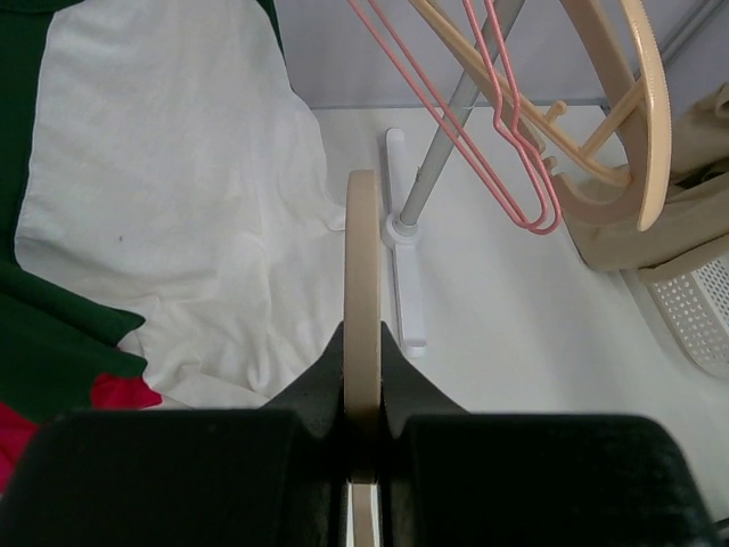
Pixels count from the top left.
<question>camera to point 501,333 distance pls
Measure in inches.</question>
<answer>It's roughly 24.0 in from the lens.</answer>
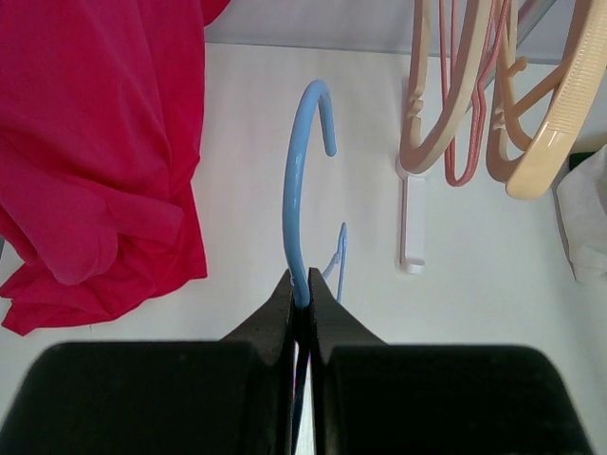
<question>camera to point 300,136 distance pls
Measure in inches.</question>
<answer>It's roughly 3.7 in from the lens.</answer>
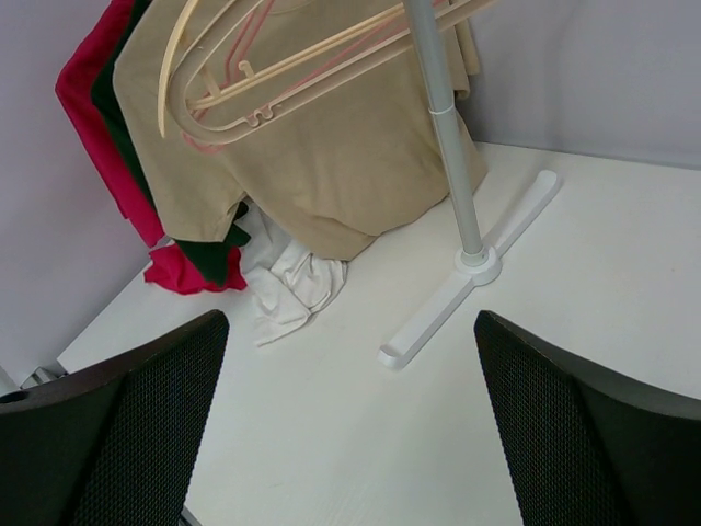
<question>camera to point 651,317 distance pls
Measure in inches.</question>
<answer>It's roughly 18.5 in from the lens.</answer>
